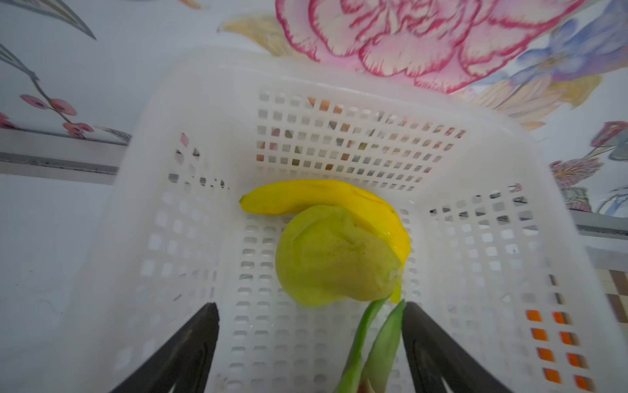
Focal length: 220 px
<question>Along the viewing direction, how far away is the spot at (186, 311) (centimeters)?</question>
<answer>13</answer>
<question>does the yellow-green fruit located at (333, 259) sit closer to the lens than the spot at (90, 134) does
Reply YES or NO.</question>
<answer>YES</answer>
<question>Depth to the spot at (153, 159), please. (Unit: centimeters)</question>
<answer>10</answer>
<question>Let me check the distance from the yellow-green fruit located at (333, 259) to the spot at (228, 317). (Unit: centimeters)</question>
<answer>10</answer>
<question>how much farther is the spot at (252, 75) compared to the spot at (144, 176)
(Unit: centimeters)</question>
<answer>4</answer>
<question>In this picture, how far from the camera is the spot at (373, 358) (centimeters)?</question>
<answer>14</answer>
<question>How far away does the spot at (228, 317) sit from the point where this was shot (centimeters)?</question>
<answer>17</answer>
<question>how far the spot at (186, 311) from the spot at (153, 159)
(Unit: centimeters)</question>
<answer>8</answer>
